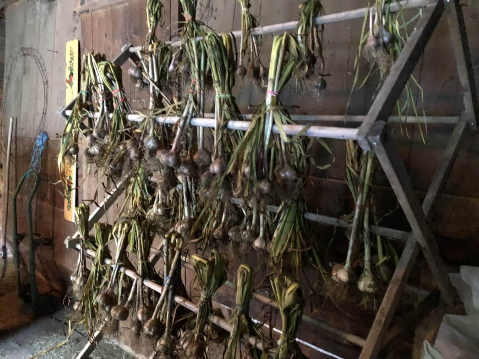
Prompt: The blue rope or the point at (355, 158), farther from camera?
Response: the blue rope

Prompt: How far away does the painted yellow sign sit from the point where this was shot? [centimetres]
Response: 245cm

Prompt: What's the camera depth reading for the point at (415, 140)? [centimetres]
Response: 144cm

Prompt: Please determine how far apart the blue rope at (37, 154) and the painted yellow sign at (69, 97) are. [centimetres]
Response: 49cm

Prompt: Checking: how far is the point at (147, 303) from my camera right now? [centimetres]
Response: 154cm

